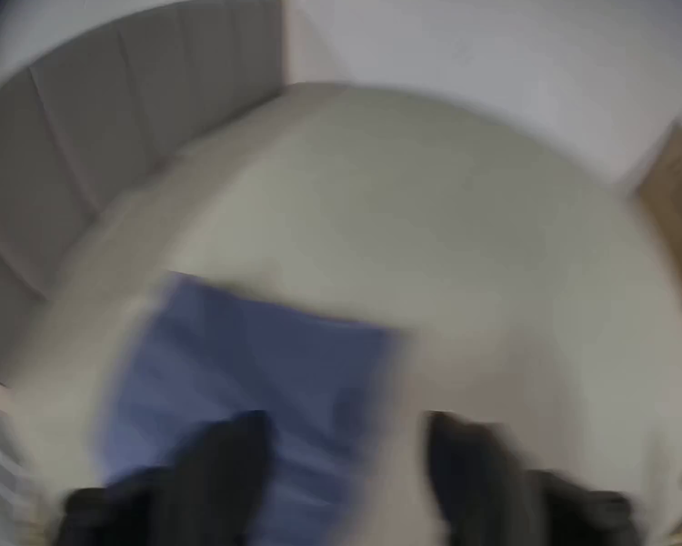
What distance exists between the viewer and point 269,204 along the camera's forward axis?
1.057 feet

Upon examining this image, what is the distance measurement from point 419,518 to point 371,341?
16.0 centimetres

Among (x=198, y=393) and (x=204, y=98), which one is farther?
(x=204, y=98)

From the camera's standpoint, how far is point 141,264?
0.250m

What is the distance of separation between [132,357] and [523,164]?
85.4cm

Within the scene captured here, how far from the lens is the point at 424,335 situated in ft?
0.757

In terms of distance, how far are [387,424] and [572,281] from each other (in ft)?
1.249

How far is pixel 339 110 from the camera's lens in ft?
1.889

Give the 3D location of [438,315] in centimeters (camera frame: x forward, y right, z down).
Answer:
(24.5, 9.9, 4.2)

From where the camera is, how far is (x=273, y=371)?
19.3 centimetres

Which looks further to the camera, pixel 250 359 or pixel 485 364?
pixel 485 364

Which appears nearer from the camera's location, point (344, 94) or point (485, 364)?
point (485, 364)

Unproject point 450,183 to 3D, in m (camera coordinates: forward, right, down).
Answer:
(0.397, 0.183, -0.155)

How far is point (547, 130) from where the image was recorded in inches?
25.75

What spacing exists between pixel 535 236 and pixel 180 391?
20.45 inches

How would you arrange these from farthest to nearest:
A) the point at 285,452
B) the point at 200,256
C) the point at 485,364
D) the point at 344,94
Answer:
the point at 344,94 → the point at 200,256 → the point at 485,364 → the point at 285,452

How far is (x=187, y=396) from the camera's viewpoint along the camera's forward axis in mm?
171

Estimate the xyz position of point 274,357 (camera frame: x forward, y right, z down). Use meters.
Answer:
(0.200, -0.055, 0.068)

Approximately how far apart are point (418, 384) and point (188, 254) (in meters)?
0.277

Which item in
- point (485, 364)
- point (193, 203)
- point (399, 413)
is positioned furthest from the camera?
point (193, 203)

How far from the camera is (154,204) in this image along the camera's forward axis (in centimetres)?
32.3

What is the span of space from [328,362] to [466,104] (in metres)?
0.955

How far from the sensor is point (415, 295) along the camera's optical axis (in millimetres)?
257
